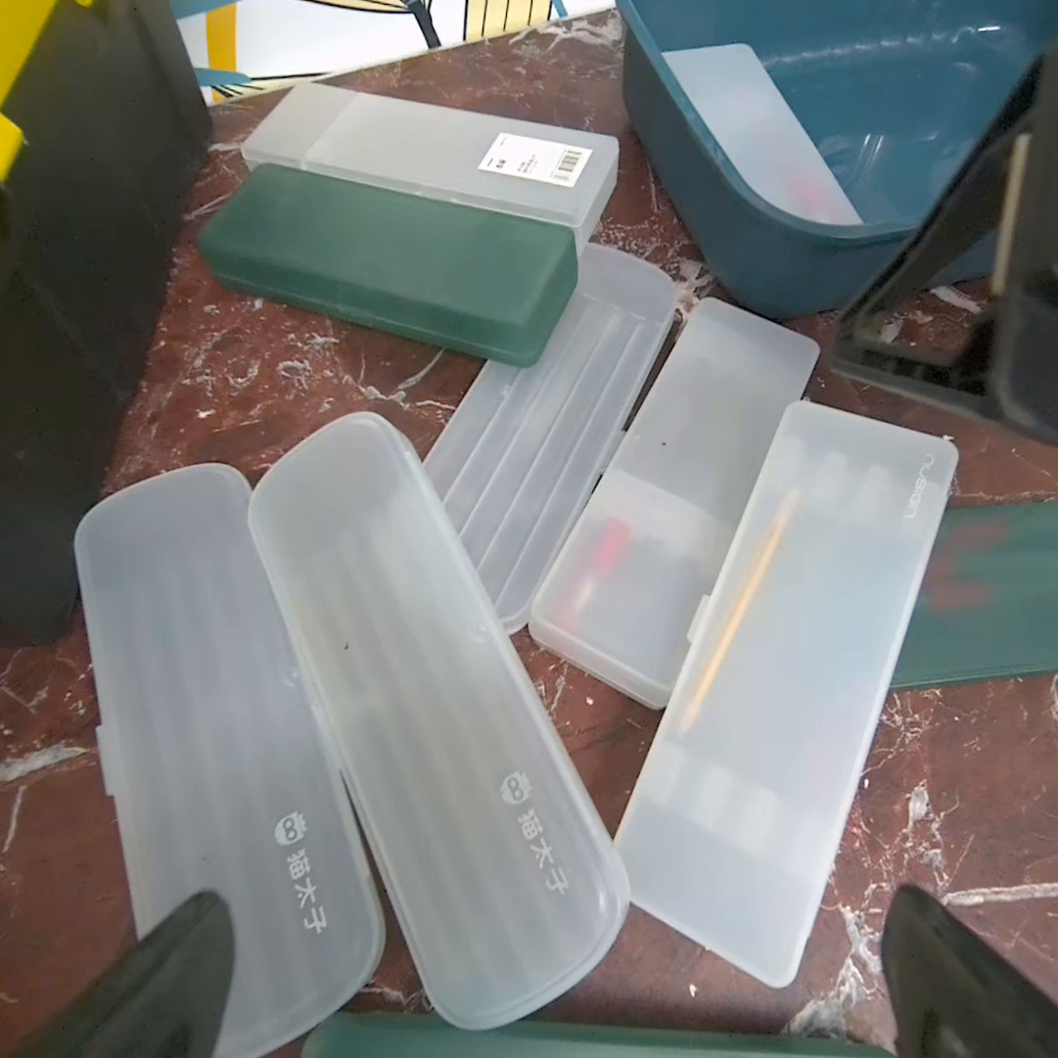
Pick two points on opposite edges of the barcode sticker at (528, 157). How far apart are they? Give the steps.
Actual span ≈ 5.6 cm
Edges: (487, 149), (583, 169)
Apparent span = sqrt((583 - 487)^2 + (169 - 149)^2) = 98 px
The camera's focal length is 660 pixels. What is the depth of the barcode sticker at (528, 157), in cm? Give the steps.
Depth = focal length * actual span / apparent span = 660 * 5.6 / 98 = 37.7 cm
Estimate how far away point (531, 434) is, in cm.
32.4
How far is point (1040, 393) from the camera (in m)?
0.118
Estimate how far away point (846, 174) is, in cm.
42.9
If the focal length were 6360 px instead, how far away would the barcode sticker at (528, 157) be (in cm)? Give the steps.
Depth = focal length * actual span / apparent span = 6360 * 5.6 / 98 = 363.4 cm
